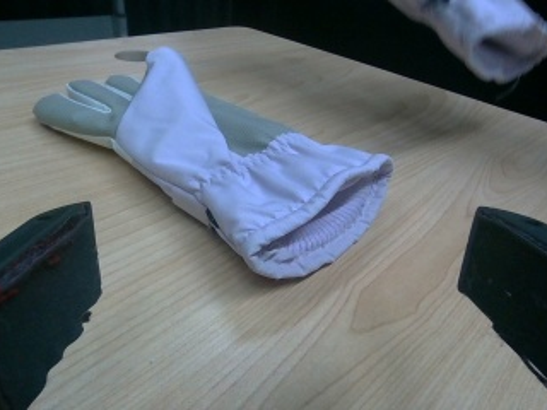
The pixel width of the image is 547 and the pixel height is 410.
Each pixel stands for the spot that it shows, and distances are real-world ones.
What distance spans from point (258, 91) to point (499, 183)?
0.738 ft

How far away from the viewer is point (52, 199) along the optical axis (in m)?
0.198

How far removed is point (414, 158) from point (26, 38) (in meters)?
1.650

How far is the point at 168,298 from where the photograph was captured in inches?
6.17

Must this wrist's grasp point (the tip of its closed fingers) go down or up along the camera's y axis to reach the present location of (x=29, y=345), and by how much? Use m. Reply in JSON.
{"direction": "down", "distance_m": 0.017}

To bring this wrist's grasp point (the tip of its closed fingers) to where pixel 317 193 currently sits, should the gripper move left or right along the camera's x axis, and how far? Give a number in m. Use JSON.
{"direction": "right", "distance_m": 0.019}

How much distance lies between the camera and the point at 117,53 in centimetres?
43.1

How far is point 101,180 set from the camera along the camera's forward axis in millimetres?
219

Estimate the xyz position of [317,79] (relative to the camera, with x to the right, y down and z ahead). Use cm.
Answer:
(4.9, -14.4, 43.1)

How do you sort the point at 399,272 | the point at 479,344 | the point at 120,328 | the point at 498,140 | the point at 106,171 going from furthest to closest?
the point at 498,140, the point at 106,171, the point at 399,272, the point at 479,344, the point at 120,328

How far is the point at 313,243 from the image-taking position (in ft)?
0.595

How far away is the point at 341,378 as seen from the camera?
0.458ft

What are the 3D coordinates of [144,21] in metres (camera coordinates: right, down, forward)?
(-0.557, -0.791, 1.552)

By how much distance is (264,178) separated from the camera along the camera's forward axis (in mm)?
184

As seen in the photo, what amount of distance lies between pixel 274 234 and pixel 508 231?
9.3cm

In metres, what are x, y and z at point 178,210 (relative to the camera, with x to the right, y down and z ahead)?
(-0.054, 0.003, 0.206)

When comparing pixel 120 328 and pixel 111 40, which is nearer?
pixel 120 328

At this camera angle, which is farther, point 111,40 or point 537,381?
point 111,40

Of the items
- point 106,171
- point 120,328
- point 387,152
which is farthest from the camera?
point 387,152

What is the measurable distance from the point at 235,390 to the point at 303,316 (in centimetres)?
4.4

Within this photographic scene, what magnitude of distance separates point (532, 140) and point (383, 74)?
0.190 metres

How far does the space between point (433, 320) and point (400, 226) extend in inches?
2.58

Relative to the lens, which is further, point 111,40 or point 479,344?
point 111,40

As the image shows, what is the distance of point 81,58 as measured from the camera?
40.1cm

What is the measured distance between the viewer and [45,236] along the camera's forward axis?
6.5 cm

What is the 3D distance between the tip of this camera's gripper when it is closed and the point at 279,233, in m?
0.046

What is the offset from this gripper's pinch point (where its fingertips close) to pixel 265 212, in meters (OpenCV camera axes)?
(-0.004, -0.004, 0.052)
